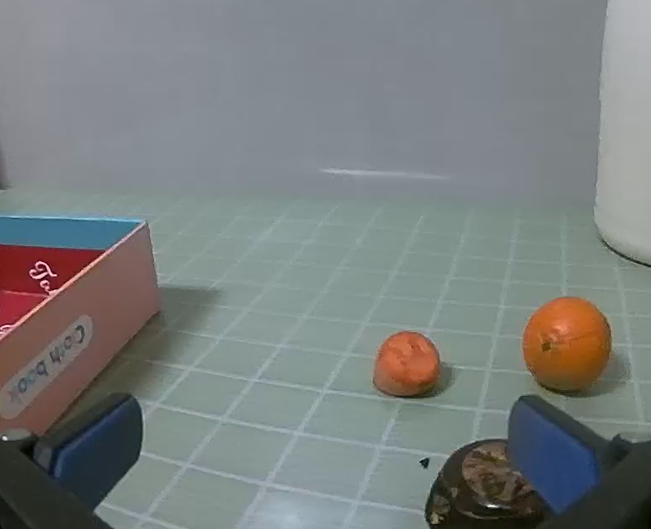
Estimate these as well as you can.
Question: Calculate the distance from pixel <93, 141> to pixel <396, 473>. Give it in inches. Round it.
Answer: Approx. 23 in.

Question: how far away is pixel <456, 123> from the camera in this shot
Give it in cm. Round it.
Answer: Approx. 53 cm.

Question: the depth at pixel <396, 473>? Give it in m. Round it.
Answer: Approx. 0.24 m.

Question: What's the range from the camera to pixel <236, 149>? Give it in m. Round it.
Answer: Approx. 0.62 m.

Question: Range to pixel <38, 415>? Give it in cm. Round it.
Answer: Approx. 26 cm.

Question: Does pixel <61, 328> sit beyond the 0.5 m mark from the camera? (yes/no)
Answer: No.

